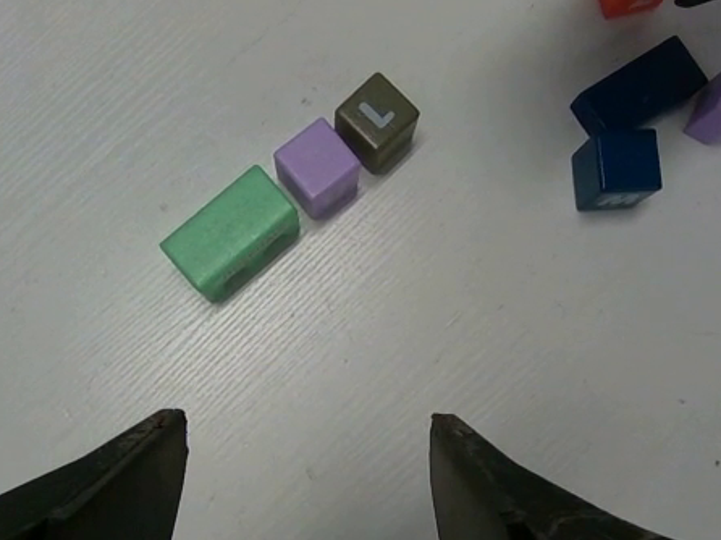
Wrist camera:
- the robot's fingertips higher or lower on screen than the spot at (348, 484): higher
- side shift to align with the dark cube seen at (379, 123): 2.8 centimetres right
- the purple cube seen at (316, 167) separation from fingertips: 17.4 centimetres
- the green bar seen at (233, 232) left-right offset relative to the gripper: 3.8 centimetres left
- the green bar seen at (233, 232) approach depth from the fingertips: 14.5 centimetres
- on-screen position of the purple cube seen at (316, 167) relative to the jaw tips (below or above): above
